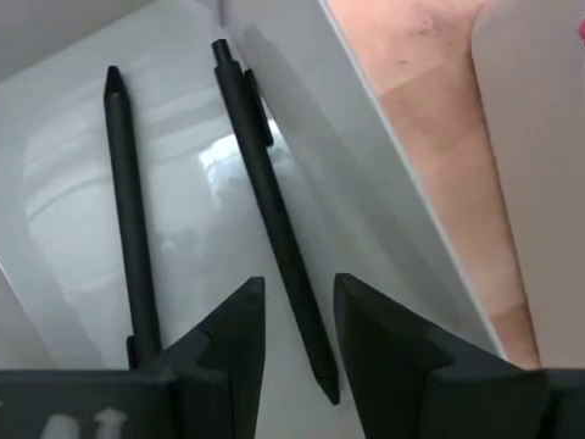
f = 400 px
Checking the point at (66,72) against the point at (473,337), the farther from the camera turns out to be the point at (66,72).
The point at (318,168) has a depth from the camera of 0.142m.
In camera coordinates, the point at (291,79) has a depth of 0.122m.
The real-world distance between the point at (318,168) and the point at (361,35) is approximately 0.065m.
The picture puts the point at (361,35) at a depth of 0.165m.
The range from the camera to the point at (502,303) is 0.172m.
